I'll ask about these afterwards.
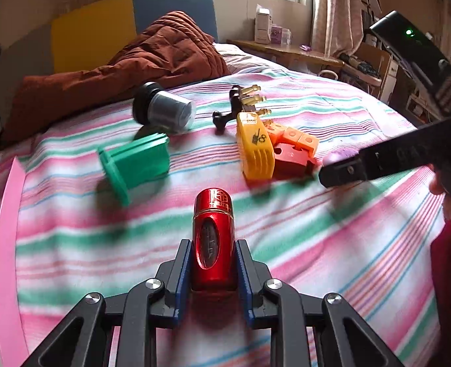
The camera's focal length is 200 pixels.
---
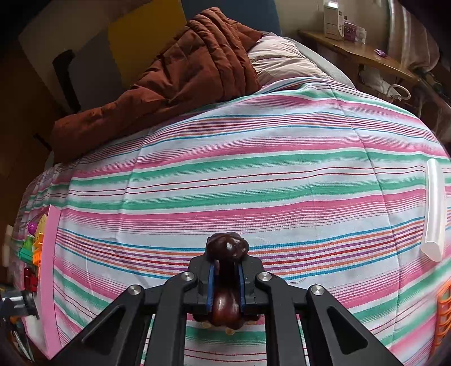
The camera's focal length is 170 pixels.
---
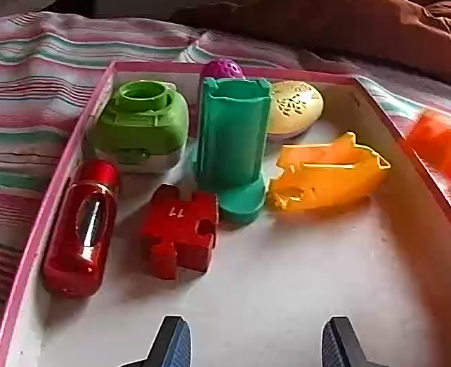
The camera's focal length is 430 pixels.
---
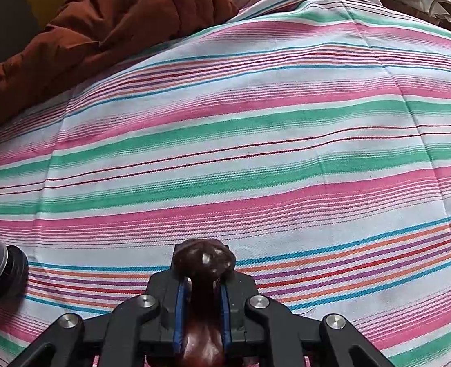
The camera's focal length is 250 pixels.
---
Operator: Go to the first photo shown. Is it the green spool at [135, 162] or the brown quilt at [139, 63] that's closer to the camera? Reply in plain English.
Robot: I'd say the green spool.
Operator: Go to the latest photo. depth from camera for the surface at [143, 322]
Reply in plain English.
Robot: It's about 0.07 m away.
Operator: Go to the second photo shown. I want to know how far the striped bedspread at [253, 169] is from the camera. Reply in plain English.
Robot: 0.19 m.
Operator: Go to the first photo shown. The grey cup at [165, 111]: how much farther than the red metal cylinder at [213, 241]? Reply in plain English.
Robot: Around 0.11 m deeper.
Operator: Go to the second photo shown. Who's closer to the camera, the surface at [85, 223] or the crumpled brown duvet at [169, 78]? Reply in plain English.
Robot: The surface at [85, 223] is the nearer one.
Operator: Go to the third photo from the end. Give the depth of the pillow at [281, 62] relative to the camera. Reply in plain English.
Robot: Around 0.28 m.
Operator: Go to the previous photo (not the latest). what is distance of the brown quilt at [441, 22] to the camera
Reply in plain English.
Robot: Somewhere near 0.41 m.
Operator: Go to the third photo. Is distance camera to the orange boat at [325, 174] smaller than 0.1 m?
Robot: no
